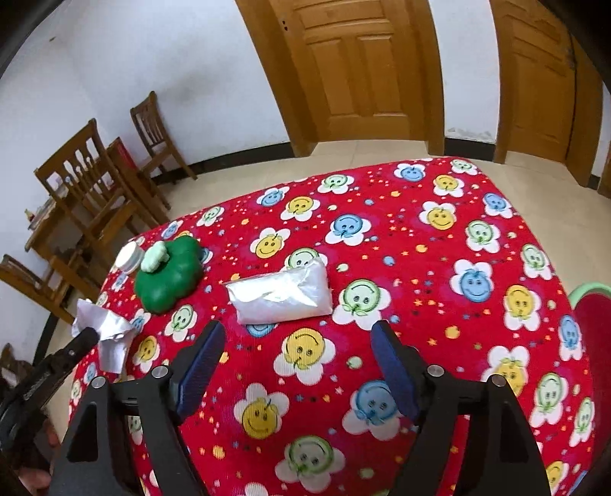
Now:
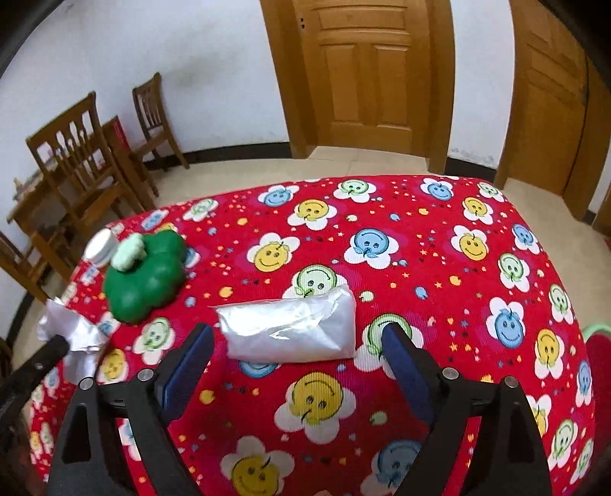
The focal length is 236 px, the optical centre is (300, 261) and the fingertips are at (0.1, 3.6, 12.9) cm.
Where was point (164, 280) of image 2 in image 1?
[186, 274]
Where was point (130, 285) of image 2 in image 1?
[157, 282]
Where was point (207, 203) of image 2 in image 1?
[215, 210]
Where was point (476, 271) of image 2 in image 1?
[442, 238]
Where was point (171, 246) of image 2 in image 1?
[189, 247]
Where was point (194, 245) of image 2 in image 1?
[208, 245]
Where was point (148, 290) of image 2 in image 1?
[174, 284]
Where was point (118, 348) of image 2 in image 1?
[151, 335]
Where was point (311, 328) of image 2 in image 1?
[294, 292]
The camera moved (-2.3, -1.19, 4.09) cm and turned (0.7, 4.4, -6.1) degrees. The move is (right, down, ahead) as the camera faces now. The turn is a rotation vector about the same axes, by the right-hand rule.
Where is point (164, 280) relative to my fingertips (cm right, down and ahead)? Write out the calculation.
In image 1: (186, 274)
Lens distortion: too large to triangulate
Depth: about 15.6 cm
Right of the camera: about -10.2 cm
Down from the camera: about 1.5 cm
Offset = (right, down, depth) - fingertips = (-10.2, 1.5, 15.6) - (0.1, 3.6, 12.9) = (-10.3, -2.1, 2.7) cm
If I closed now, would that point be between the fingertips? no
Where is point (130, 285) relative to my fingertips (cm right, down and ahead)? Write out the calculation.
In image 1: (157, 282)
Lens distortion: too large to triangulate
Depth: about 15.1 cm
Right of the camera: about -13.5 cm
Down from the camera: about 1.9 cm
Offset = (right, down, depth) - fingertips = (-13.5, 1.9, 15.1) - (0.1, 3.6, 12.9) = (-13.6, -1.7, 2.2) cm
If I closed now, would that point be between the fingertips? no
